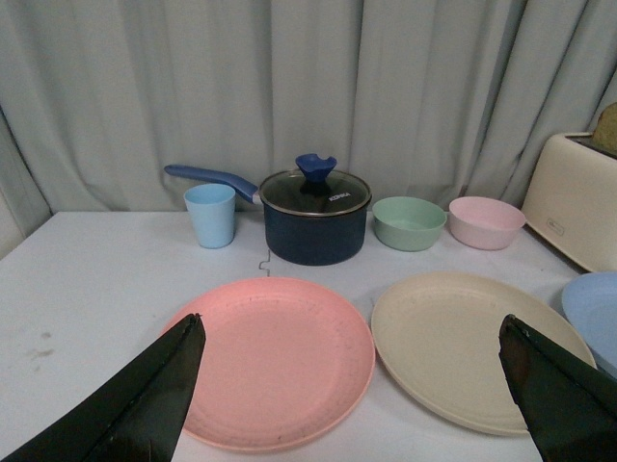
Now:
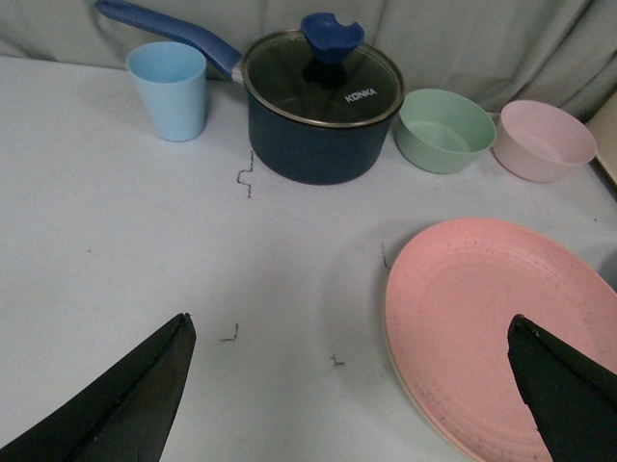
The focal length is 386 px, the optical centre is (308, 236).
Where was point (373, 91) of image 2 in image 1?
[348, 194]
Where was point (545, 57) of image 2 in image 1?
[469, 166]
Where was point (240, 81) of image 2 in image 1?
[258, 202]
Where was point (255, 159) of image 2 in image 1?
[272, 254]
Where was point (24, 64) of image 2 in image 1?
[108, 214]
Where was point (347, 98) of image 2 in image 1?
[330, 199]
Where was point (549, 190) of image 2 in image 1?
[502, 254]
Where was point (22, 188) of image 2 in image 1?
[107, 284]
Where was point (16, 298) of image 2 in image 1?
[105, 348]
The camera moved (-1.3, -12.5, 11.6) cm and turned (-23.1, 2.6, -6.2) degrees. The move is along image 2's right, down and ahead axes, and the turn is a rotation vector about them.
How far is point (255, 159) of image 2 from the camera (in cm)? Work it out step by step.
Match in image 1: (272, 254)
Lens distortion: small
With the camera's turn undone = (272, 254) rotated by (23.1, -2.6, 6.2) degrees = (258, 87)
Parallax in y = 87 - 159 = -72 px
Pixels from centre = 87 - 236 = -149 px
Depth = (focal length · move down - pixels from centre · move ahead) / parallax = (386 · (-12.5) - (-149) · 11.6) / (-72) = (-4825 - (-1728.4)) / (-72) = -3096.6 / (-72) = 43.0 cm
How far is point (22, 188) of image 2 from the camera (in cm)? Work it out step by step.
Match in image 1: (107, 284)
Lens distortion: small
With the camera's turn undone = (107, 284) rotated by (23.1, -2.6, 6.2) degrees = (79, 99)
Parallax in y = 99 - 188 = -89 px
Pixels from centre = 99 - 236 = -137 px
Depth = (focal length · move down - pixels from centre · move ahead) / parallax = (386 · (-12.5) - (-137) · 11.6) / (-89) = (-4825 - (-1589.2)) / (-89) = -3235.8 / (-89) = 36.4 cm
